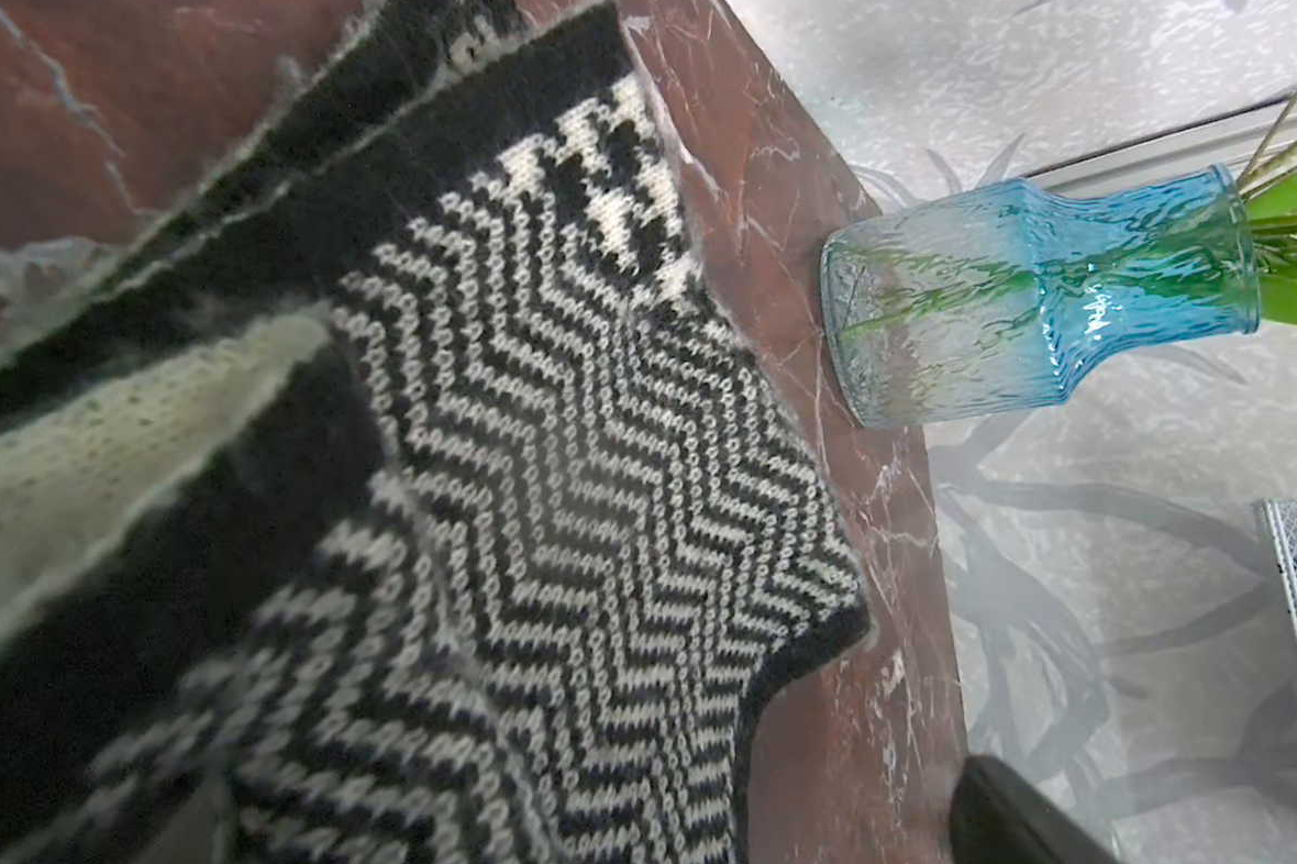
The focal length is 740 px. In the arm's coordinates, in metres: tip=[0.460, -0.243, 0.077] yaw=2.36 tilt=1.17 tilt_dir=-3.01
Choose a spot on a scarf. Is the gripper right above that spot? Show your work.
Scarf: pixel (565, 523)
Going straight down, the gripper lands at: (289, 763)
Gap right in the image ≈ 0.051 m
Gap up in the image ≈ 0.045 m
Image right, in the arm's axes = (cos(yaw), sin(yaw)) = (cos(2.36), sin(2.36)) = (-0.710, 0.704)
Image up, in the arm's axes = (-sin(yaw), cos(yaw)) = (-0.704, -0.710)
Move = gap right · image right + gap up · image up = 0.051 · (-0.710, 0.704) + 0.045 · (-0.704, -0.710) = (-0.068, 0.004) m
New position = tip + move = (0.460, -0.243) + (-0.068, 0.004) = (0.392, -0.239) m
Length of the move = √((-0.068)² + 0.004²) = 0.068 m
Lined up (within 0.02 m)? 0.068 ≥ 0.02, so no
